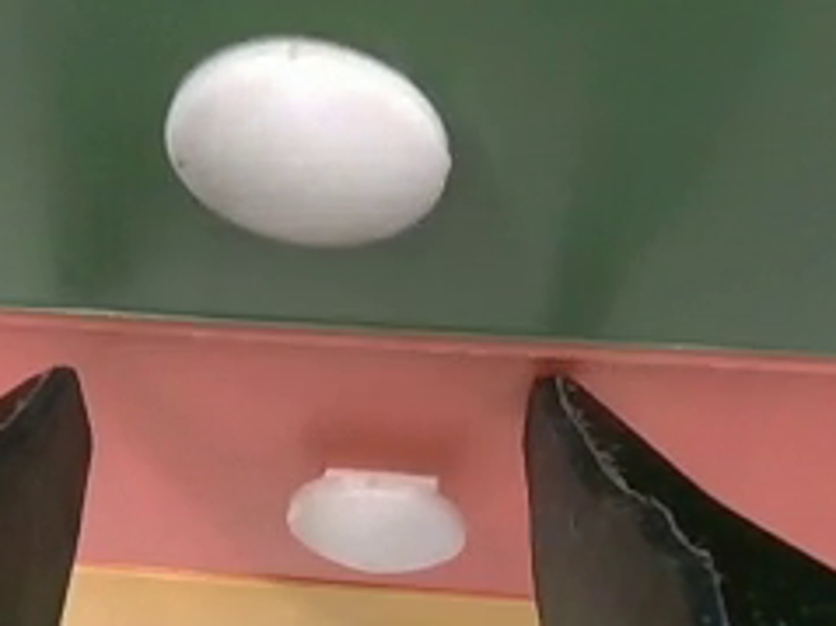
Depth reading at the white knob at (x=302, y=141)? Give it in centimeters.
10.1 centimeters.
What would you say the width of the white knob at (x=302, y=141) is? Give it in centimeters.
2.1 centimeters.
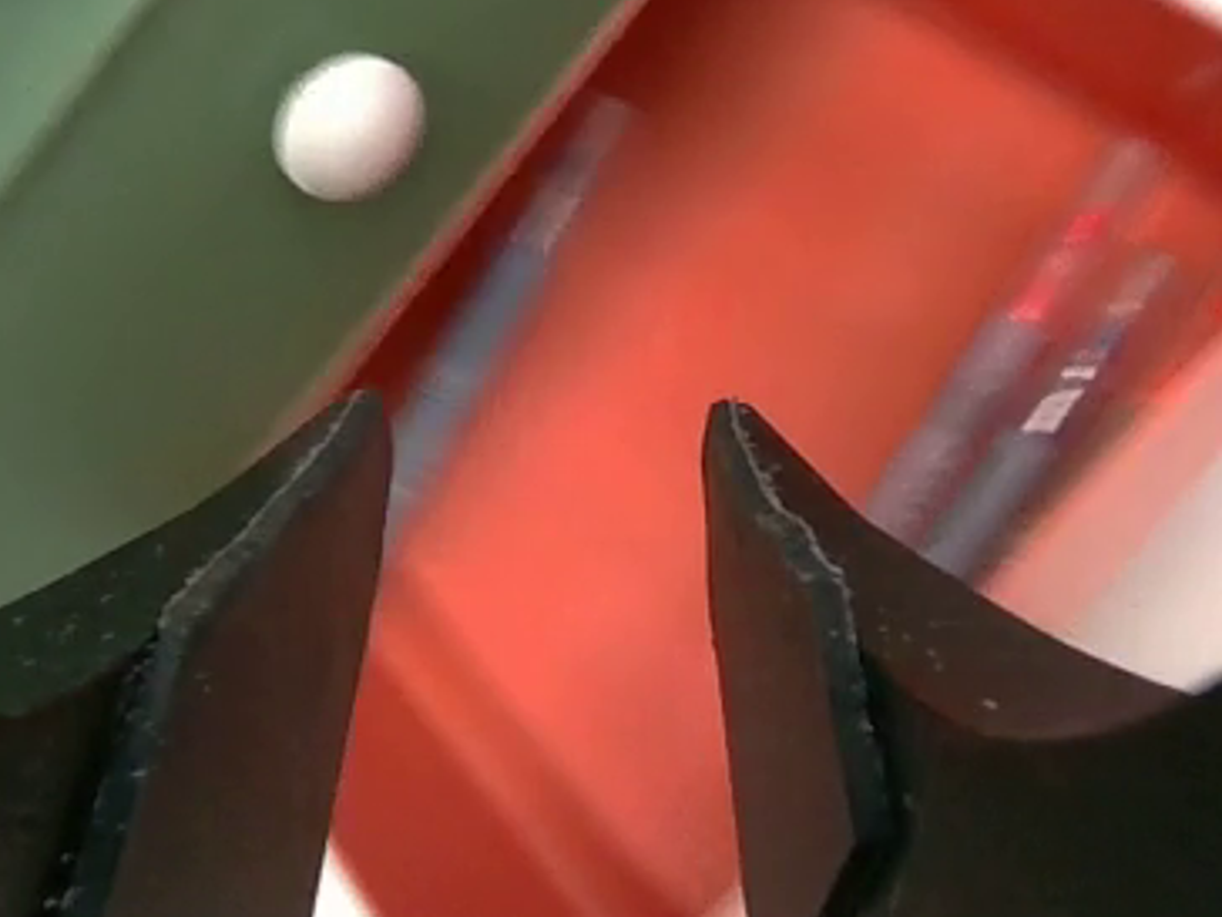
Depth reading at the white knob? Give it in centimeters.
17.8 centimeters.
